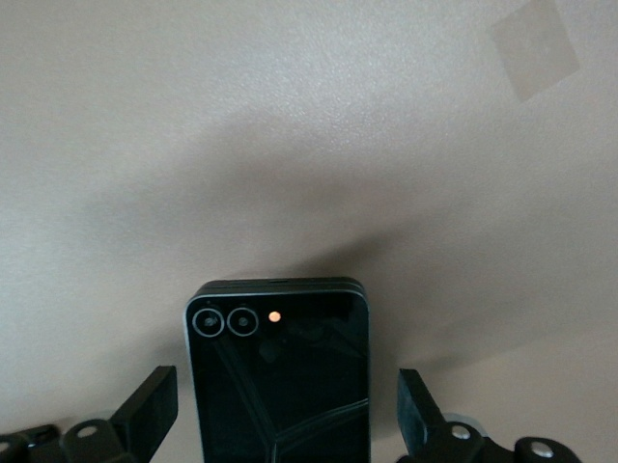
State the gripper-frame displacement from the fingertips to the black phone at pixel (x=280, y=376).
0.1 inches to the left, 0.3 inches up, 0.6 inches back.
